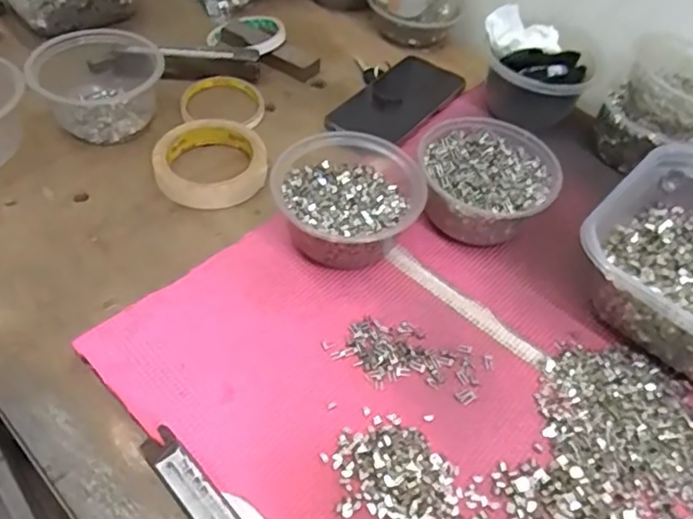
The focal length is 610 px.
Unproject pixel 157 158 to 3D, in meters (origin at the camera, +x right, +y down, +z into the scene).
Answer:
(-0.164, -0.088, 0.527)

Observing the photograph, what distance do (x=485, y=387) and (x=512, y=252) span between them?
13.2 cm

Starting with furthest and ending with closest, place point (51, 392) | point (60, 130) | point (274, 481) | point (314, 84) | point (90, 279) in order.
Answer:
1. point (314, 84)
2. point (60, 130)
3. point (90, 279)
4. point (51, 392)
5. point (274, 481)

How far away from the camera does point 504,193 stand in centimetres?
47.9

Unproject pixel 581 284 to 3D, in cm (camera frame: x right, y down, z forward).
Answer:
(18.7, 2.0, 48.5)

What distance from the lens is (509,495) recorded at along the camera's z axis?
372 millimetres

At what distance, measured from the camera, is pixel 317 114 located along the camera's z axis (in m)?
0.609

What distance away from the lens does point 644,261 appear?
1.575ft

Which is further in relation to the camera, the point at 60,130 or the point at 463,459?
the point at 60,130

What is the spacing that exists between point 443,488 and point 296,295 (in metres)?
0.174

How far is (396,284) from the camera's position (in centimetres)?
47.5

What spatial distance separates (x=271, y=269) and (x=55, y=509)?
67.9cm

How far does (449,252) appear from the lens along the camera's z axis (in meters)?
0.504

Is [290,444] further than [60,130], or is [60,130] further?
[60,130]

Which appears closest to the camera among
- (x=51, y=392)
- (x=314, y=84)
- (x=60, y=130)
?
(x=51, y=392)

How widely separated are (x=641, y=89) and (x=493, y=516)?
1.265ft

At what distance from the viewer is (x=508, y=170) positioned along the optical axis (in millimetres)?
511

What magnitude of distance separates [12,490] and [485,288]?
2.597ft

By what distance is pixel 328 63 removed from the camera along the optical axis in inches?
26.26

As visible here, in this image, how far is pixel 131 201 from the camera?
1.721 feet

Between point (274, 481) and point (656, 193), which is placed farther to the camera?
point (656, 193)

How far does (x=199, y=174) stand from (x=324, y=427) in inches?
11.15

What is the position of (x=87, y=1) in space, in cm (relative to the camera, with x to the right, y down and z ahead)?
(-27.5, -27.5, 64.6)
